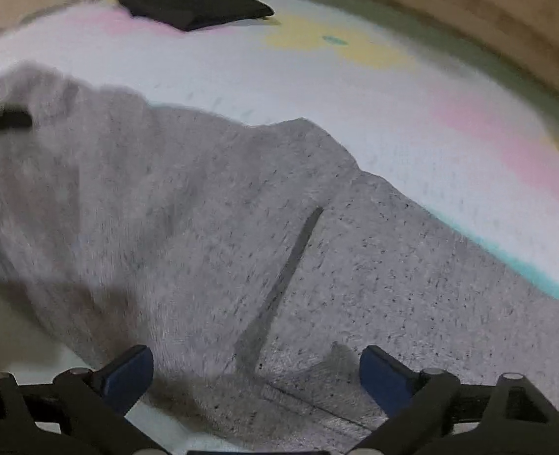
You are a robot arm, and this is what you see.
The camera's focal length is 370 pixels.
[request] Depth to pixel (337, 282), please. (in mm)
[reply] around 212 mm
[request] What's the distance from my viewpoint to pixel (76, 309) (mm)?
[reply] around 172 mm
[request] Let me know the depth of pixel (144, 54). (in mm)
[reply] around 444 mm
